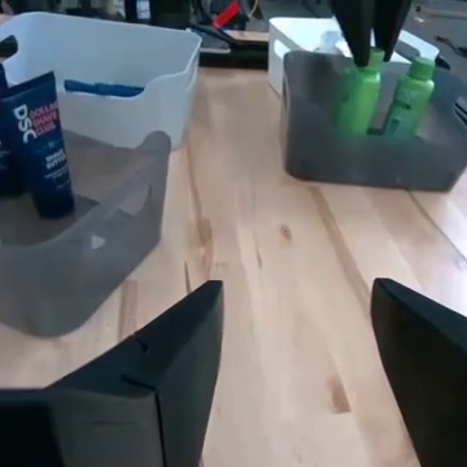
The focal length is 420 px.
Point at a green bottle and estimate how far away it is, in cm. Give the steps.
Location: (414, 90)
Edges: (395, 92), (427, 103)
Size in the image = √((427 - 395)² + (103 - 92)²) = 34 px
Real size ≈ 3.4 cm
Depth = focal length × real size / size in the image = 420 × 3.4 / 34 = 42.0 cm
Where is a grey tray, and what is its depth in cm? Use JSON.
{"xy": [419, 162], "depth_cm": 40.1}
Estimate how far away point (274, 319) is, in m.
0.283
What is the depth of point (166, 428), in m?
0.064
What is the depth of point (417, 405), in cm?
8.9
